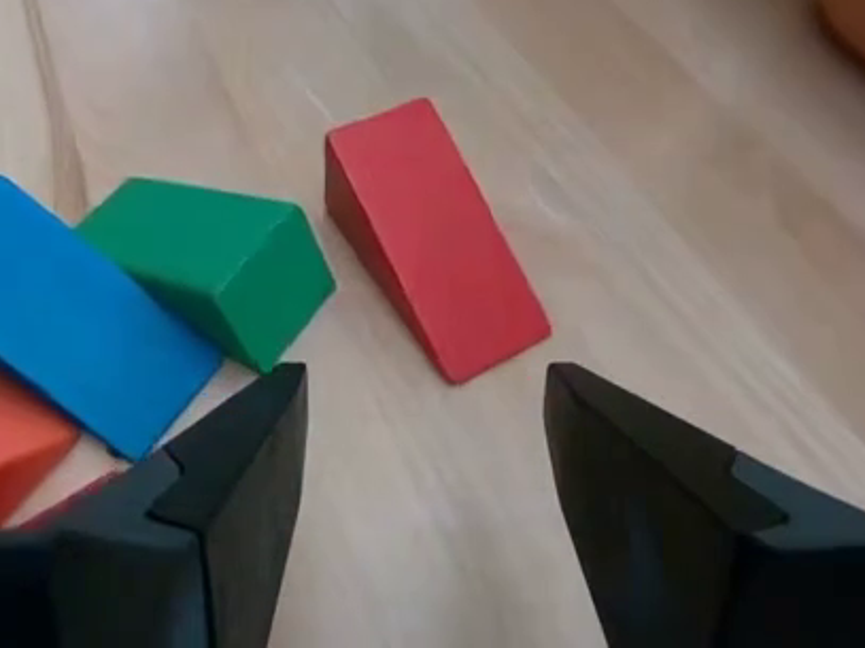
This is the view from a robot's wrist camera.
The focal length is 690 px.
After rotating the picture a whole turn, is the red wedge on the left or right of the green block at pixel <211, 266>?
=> right
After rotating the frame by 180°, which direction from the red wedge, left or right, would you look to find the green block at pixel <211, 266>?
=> right
